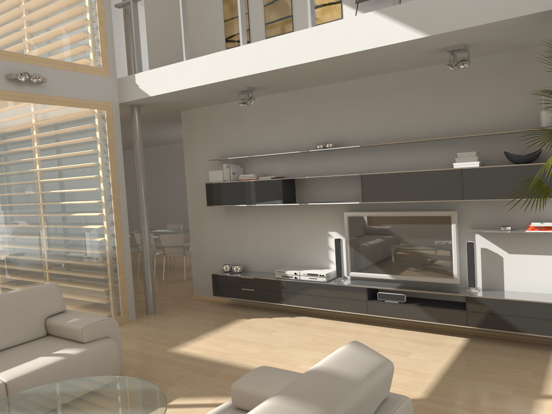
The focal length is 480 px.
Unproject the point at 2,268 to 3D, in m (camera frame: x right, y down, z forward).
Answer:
(-2.70, 0.61, 4.72)

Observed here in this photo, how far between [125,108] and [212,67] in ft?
6.12

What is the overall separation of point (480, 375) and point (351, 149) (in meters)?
2.64

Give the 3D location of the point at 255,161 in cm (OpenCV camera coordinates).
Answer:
(-26, -58, 614)

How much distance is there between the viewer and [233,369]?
13.9ft

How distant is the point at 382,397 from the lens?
221 centimetres

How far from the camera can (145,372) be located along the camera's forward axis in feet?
14.1

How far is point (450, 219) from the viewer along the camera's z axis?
4.74 meters

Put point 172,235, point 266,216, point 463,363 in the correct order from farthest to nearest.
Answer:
point 172,235, point 266,216, point 463,363

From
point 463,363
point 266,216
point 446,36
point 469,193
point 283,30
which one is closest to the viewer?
point 446,36

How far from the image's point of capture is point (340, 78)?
5.20 meters

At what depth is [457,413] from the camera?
325 cm

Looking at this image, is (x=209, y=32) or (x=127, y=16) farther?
(x=209, y=32)

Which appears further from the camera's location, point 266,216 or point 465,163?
point 266,216

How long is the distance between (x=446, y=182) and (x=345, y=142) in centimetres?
131

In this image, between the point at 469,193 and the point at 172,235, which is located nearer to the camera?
the point at 469,193

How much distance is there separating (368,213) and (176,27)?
386 centimetres

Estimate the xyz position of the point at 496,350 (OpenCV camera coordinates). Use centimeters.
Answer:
(199, 129, 431)

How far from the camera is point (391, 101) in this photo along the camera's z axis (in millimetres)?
5066

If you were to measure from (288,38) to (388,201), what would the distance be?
1.88 metres

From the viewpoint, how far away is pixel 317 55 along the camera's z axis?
14.1 ft

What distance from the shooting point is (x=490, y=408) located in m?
3.29

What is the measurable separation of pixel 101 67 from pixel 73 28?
0.50m
